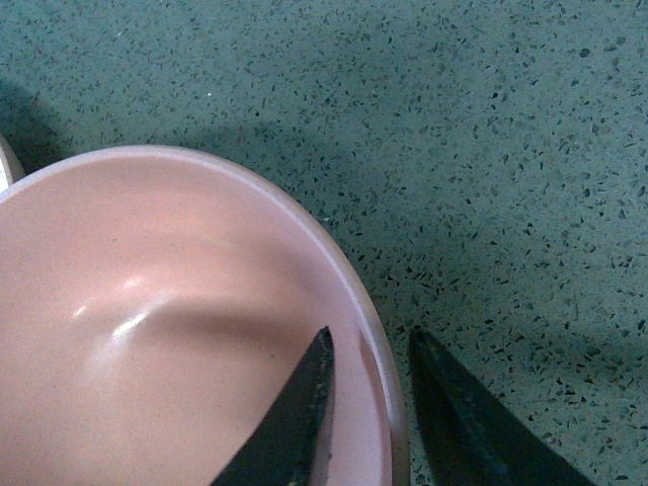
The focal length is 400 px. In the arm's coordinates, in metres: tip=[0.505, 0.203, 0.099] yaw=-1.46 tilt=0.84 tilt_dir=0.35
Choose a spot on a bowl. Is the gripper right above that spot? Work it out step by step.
Bowl: at (169, 286)
Where the gripper would land: (356, 338)
Gap right in the image: about -0.069 m
Gap up in the image: about 0.019 m
Image right, in the arm's axes = (cos(yaw), sin(yaw)) = (cos(-1.46), sin(-1.46)) = (0.111, -0.994)
Image up, in the arm's axes = (-sin(yaw), cos(yaw)) = (0.994, 0.111)
Move = gap right * image right + gap up * image up = -0.069 * (0.111, -0.994) + 0.019 * (0.994, 0.111) = (0.011, 0.071) m
Goal = tip + move = (0.505, 0.203) + (0.011, 0.071) = (0.516, 0.274) m
Distance to move = sqrt(0.011^2 + 0.071^2) = 0.072 m
Lined up (within 0.02 m)? 0.072 >= 0.02, so no
